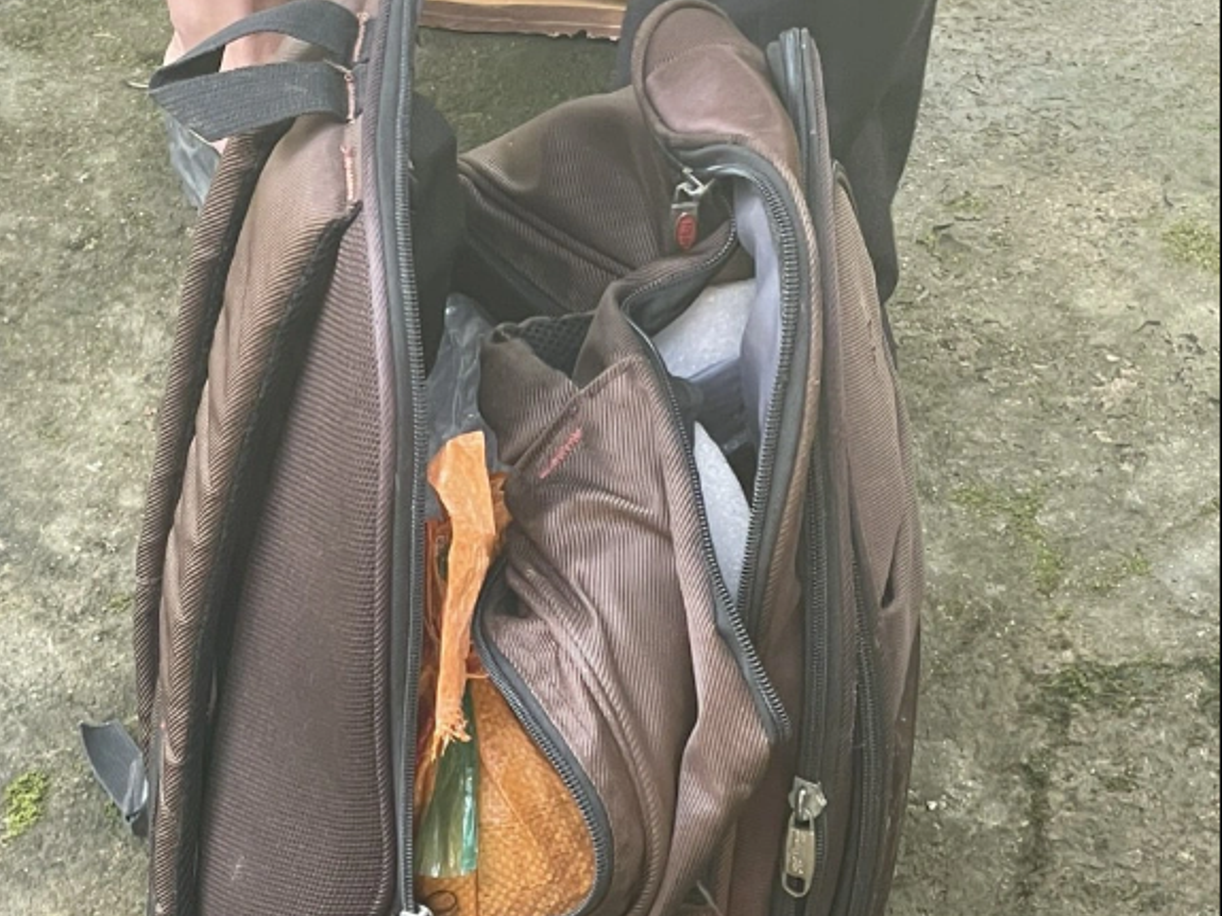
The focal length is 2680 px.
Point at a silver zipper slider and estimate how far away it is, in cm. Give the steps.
Pixel: (802, 838)
Opposite edges: (793, 895), (810, 781)
Apparent size = sqrt((810 - 793)**2 + (895 - 781)**2) = 115 px
Actual size ~ 3.7 cm
Distance from the camera = focal length * actual size / apparent size = 2680 * 3.7 / 115 = 86.2 cm
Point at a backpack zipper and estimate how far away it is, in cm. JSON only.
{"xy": [417, 458], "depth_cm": 80.8}
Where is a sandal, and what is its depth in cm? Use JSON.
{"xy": [523, 3], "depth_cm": 135.3}
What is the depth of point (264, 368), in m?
0.827
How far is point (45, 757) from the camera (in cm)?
105.1
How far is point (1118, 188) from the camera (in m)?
1.340
